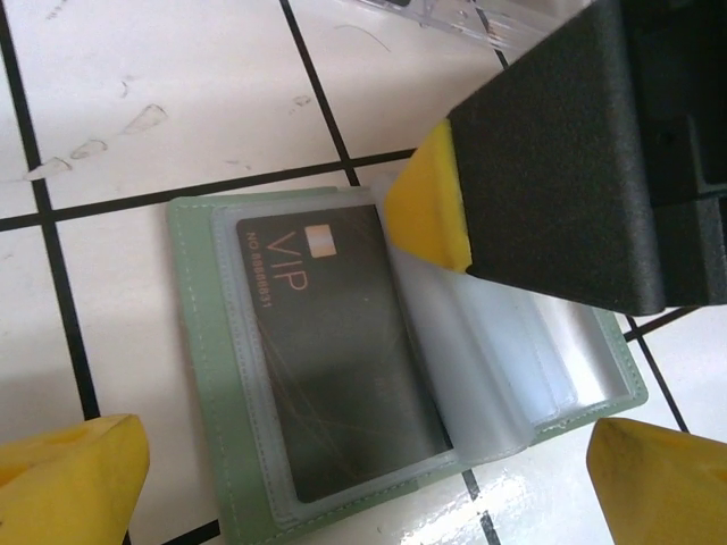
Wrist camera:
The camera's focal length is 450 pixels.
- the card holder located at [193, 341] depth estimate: 0.13 meters
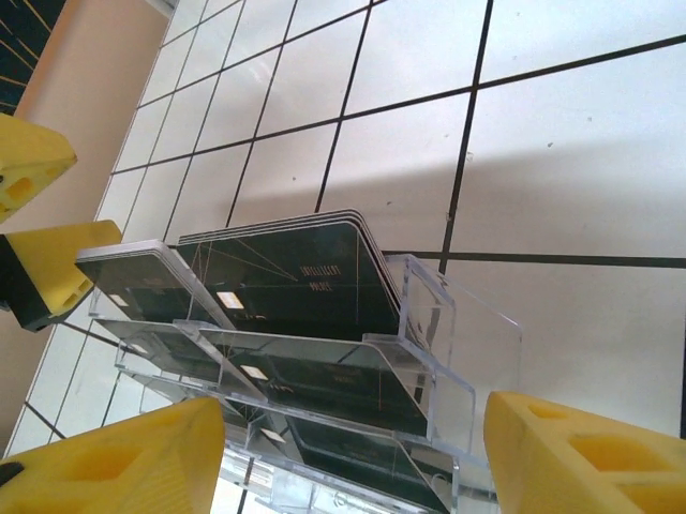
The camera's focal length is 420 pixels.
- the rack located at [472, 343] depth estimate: 0.19 meters
